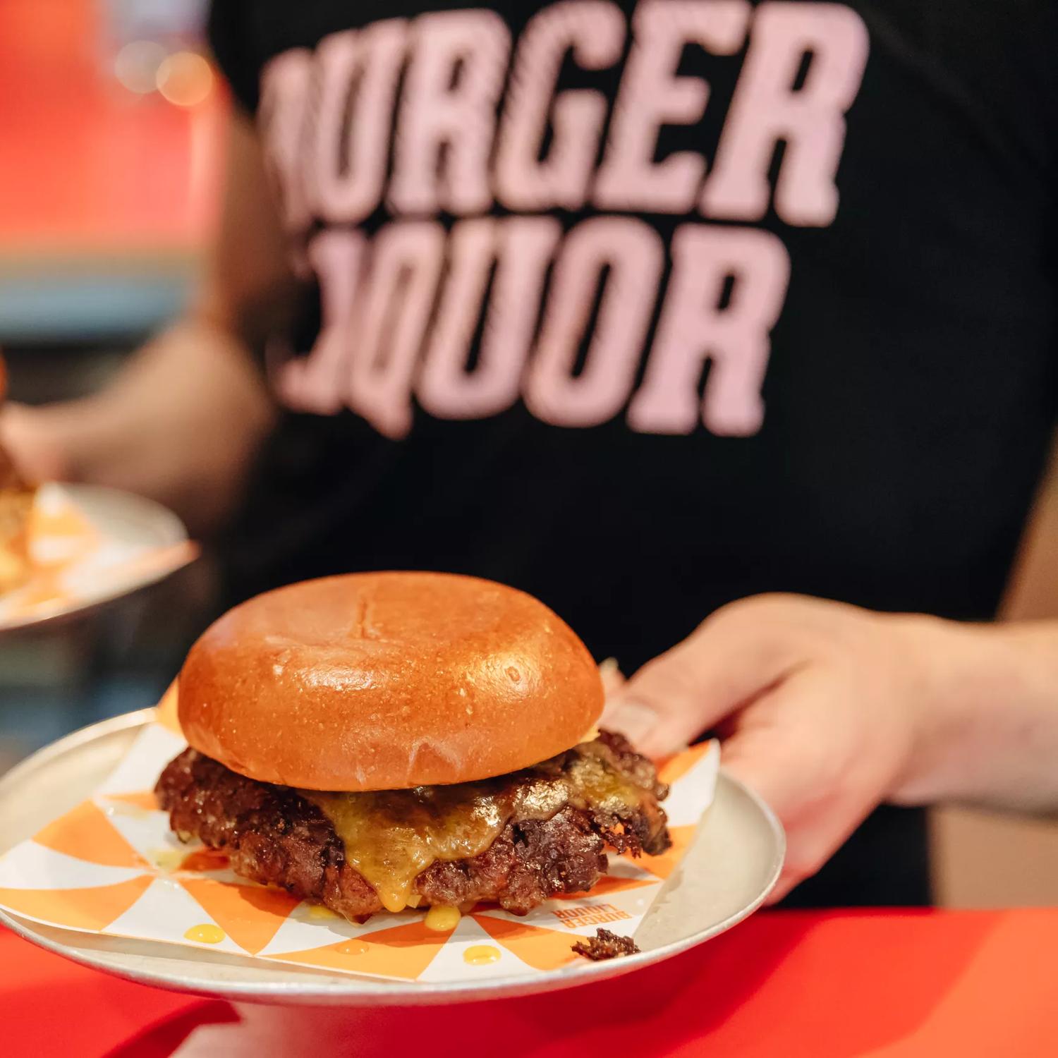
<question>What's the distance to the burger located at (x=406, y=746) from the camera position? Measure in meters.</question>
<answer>Approximately 0.431 meters</answer>
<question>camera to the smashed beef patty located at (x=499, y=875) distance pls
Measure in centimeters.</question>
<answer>Approximately 43.9 centimeters</answer>
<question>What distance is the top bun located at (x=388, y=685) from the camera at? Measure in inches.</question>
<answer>Approximately 17.2 inches</answer>
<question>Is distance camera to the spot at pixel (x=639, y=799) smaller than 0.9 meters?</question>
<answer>Yes</answer>
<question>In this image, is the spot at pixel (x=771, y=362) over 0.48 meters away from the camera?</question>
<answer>Yes</answer>
